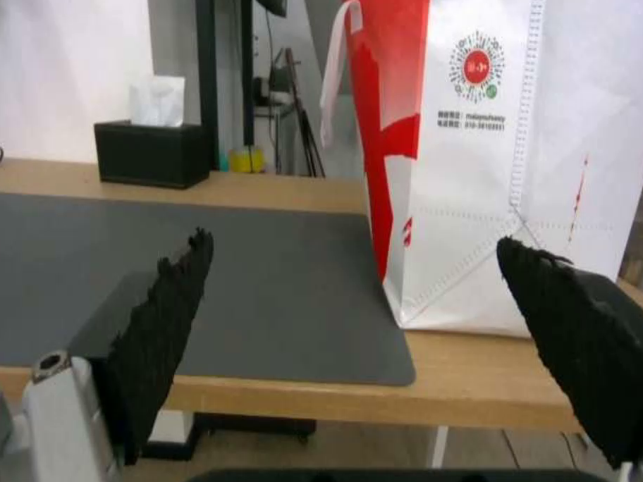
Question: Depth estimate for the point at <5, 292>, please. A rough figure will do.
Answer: roughly 39 cm

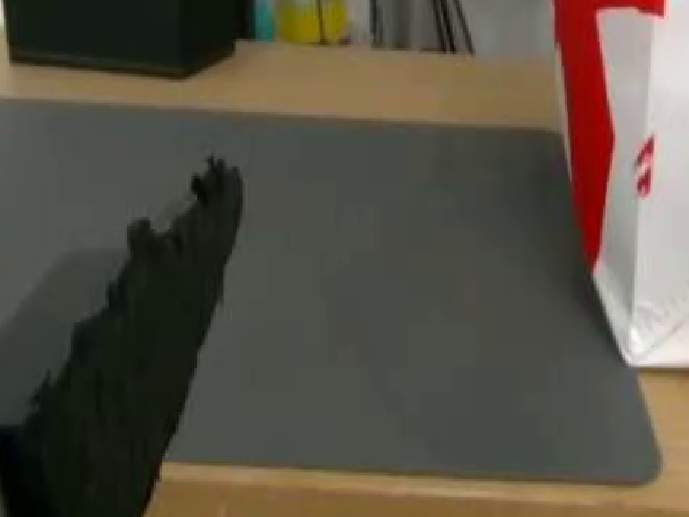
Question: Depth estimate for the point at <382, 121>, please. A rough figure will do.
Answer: roughly 66 cm

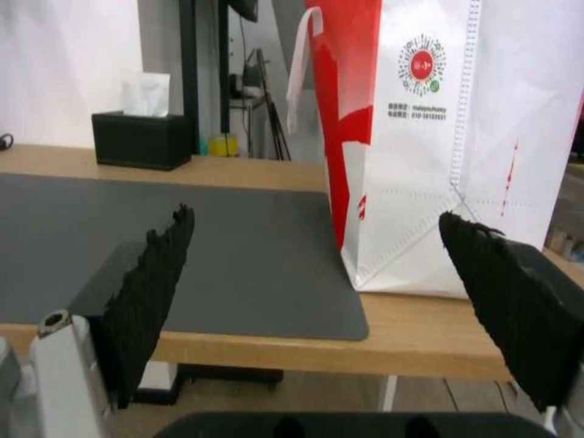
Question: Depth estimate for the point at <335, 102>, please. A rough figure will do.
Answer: roughly 35 cm

